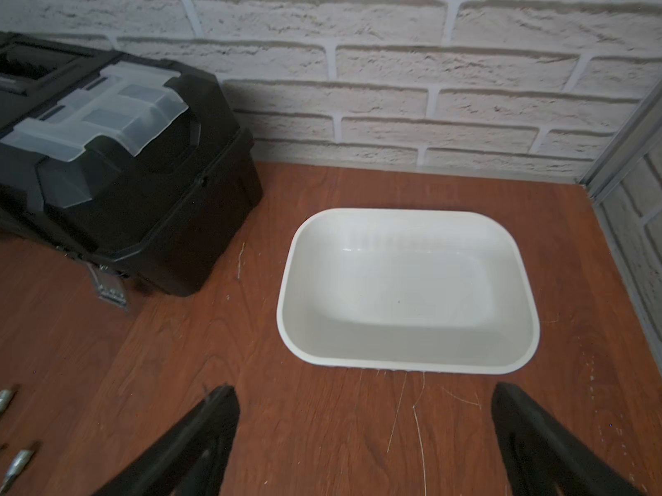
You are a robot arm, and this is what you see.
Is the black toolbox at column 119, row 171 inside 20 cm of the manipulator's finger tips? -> No.
